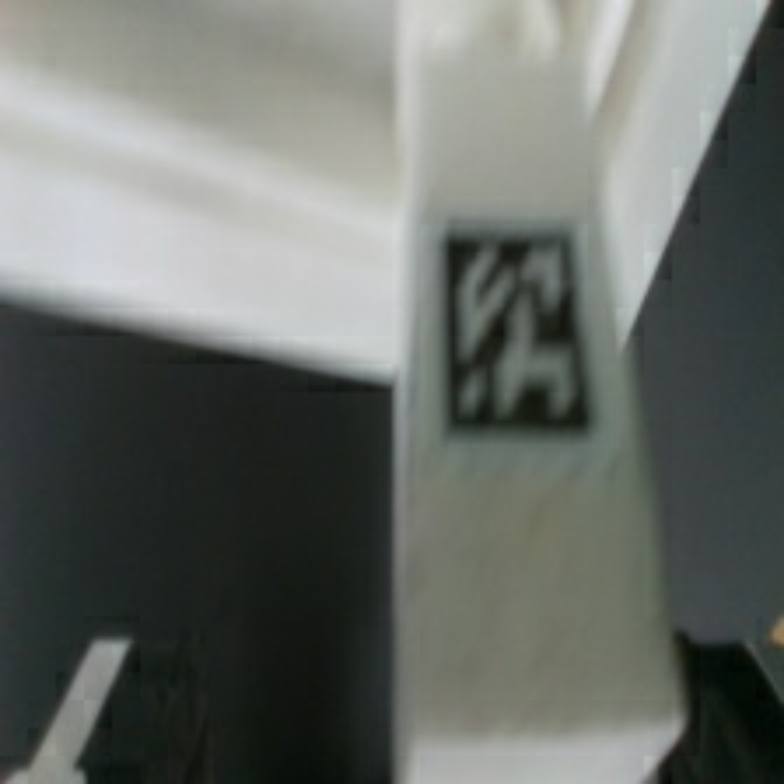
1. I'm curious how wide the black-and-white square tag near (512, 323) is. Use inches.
0.8 in.
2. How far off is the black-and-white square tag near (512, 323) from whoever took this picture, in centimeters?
8.1 cm.
